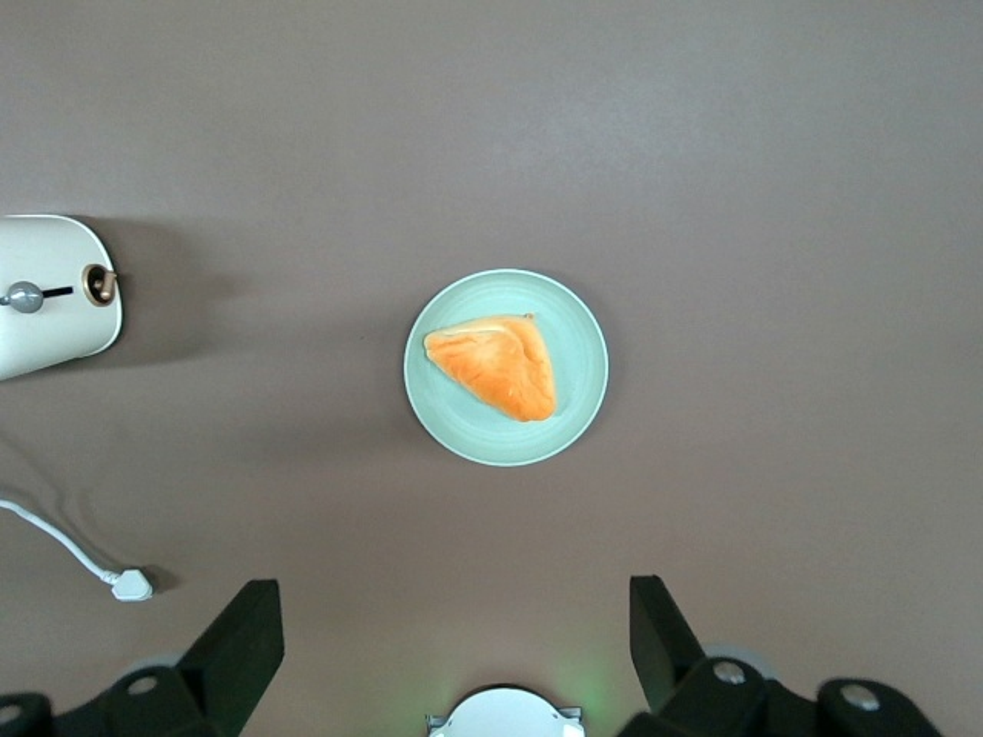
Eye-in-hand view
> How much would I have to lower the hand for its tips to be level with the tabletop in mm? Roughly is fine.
447mm
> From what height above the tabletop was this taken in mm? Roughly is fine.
584mm
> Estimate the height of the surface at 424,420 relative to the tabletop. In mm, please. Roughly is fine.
22mm
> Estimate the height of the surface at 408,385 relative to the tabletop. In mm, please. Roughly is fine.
21mm
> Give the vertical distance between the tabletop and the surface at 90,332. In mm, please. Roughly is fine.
55mm
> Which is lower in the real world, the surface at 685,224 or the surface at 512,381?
the surface at 685,224
